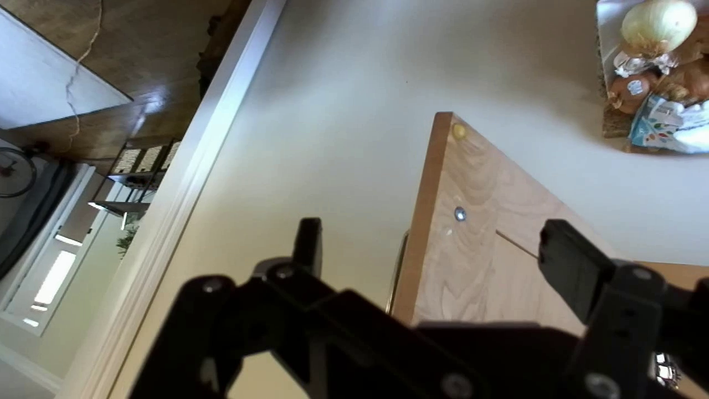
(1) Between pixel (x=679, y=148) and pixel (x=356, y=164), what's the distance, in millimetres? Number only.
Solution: 742
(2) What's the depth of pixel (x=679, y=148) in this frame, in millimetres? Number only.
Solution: 735
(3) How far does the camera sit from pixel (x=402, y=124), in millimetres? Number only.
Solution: 1164
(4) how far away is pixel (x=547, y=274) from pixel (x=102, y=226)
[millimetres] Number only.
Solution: 6091
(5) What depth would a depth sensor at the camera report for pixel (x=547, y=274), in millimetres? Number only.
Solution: 155
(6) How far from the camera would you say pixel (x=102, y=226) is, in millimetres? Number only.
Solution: 5223
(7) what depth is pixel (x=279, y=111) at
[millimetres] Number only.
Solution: 1501
